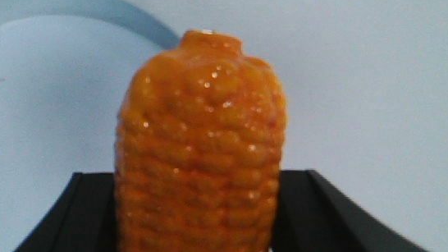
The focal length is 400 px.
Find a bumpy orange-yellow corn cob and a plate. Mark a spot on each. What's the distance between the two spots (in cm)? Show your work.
Bumpy orange-yellow corn cob: at (202, 123), depth ≈ 9.1 cm
Plate: at (32, 63), depth ≈ 21.8 cm
Gap in the image plane ≈ 9.0 cm
Depth gap = 21.8 − 9.1 = 12.7 cm
Distance = √(gap in the image plane² + depth gap²) = √(9.0² + 12.7²) = 15.6 cm
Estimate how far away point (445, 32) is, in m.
0.222
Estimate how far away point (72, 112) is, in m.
0.216
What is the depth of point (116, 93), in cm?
21.7
